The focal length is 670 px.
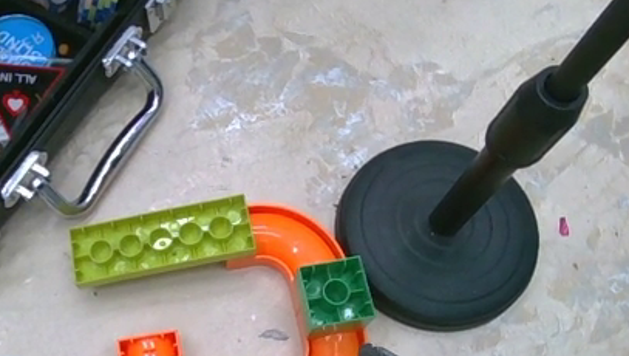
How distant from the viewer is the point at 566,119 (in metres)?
0.26

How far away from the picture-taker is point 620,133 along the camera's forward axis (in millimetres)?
438

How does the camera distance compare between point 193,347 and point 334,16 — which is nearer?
point 193,347

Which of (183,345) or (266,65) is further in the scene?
(266,65)

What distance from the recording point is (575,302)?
0.39m

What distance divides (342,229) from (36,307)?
17.4 centimetres

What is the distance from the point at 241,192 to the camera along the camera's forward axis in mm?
386

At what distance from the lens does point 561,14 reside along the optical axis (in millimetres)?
473

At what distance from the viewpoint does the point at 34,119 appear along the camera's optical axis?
347mm

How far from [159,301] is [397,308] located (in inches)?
5.00

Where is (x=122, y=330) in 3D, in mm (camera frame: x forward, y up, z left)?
(340, -81, 103)

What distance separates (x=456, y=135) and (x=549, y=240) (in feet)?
0.26

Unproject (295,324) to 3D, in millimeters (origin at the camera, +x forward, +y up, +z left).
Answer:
(356, -79, 11)

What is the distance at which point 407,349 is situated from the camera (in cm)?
36.1

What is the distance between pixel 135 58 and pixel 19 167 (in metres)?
0.09

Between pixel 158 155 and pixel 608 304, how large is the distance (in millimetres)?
264

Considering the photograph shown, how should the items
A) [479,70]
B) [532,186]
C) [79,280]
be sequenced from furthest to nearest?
1. [479,70]
2. [532,186]
3. [79,280]

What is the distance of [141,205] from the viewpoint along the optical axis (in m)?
0.37

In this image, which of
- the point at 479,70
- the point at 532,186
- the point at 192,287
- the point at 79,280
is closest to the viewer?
the point at 79,280

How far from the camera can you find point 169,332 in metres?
0.33

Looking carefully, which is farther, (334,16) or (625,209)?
(334,16)

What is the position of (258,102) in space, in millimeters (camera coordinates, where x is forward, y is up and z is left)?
(414, 45, 36)
